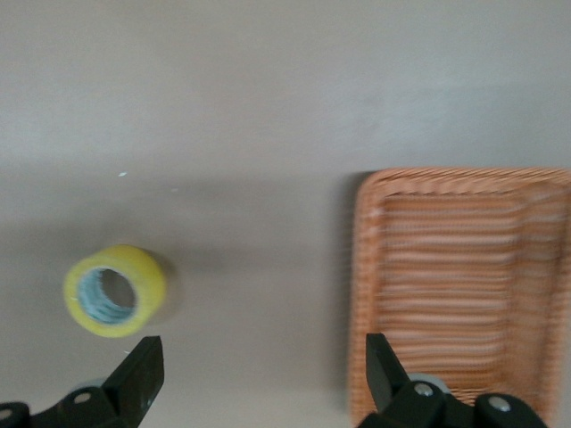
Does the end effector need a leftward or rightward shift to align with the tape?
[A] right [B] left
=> B
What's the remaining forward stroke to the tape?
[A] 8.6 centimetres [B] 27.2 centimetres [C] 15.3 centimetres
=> B
